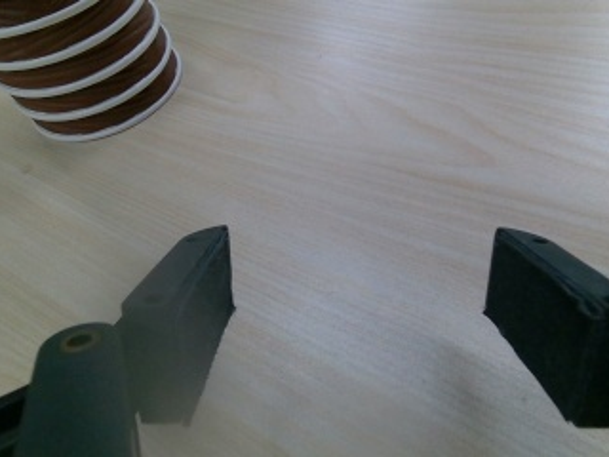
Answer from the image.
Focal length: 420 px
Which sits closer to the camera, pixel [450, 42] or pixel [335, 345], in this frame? Pixel [335, 345] is nearer.
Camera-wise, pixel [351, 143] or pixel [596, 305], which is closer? Pixel [596, 305] is closest.
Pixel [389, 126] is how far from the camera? 18.9 centimetres, roughly.
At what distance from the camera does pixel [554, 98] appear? Approximately 18.2 centimetres.
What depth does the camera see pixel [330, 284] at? Its depth is about 15.0 centimetres.
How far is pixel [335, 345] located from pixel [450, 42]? approx 17.2 centimetres
